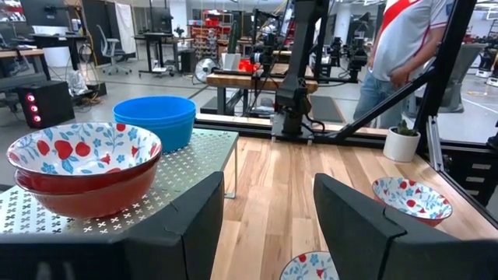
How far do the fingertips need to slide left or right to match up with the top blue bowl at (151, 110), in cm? left: 18.0 cm
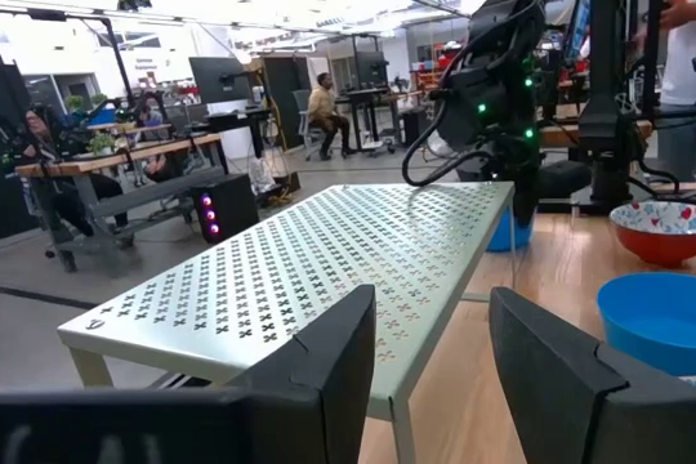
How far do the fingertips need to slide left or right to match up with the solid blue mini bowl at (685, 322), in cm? right: 25.9 cm
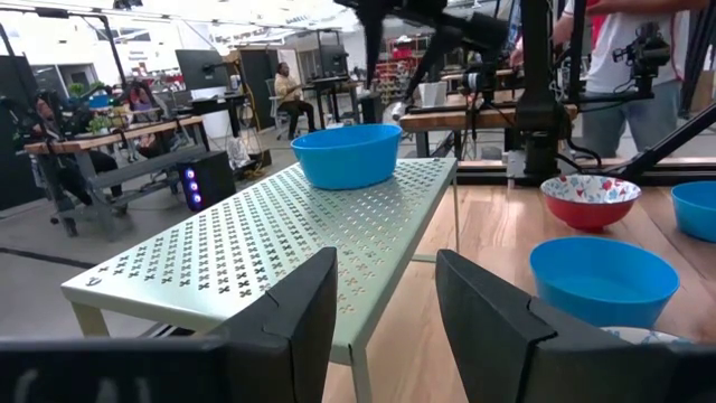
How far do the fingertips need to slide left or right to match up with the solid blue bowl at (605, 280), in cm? right: 24.8 cm
